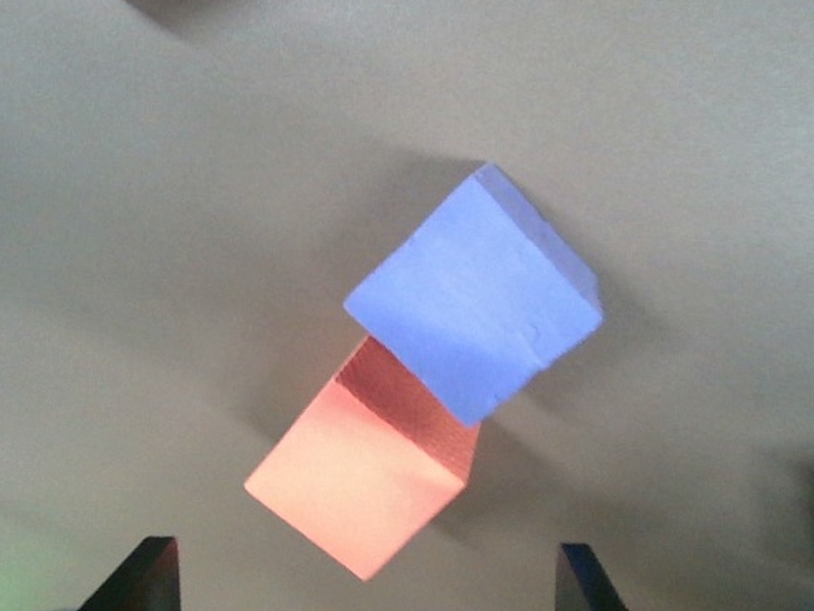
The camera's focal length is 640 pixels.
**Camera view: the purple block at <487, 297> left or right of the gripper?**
right

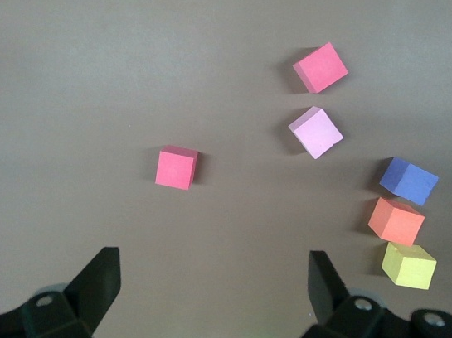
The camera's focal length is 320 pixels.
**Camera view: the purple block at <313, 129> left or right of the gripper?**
right

